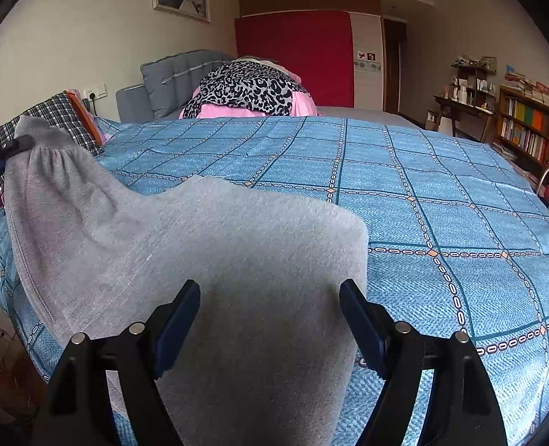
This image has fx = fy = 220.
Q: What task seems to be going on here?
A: A grey piece of clothing or fabric is being handled on a bed, possibly to fold or straighten it.
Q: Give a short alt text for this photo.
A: Robot grippers over grey fabric in a bedroom
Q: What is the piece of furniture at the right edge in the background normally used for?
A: It is normally used for storing and displaying books.
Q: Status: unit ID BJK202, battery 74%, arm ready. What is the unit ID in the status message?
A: BJK202
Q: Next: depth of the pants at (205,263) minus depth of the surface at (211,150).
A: -0.343 m.
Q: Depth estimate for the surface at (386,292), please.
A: 0.154 m.
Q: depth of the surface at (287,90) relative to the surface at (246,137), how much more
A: 0.370 m.
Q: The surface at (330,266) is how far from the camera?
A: 0.156 m.
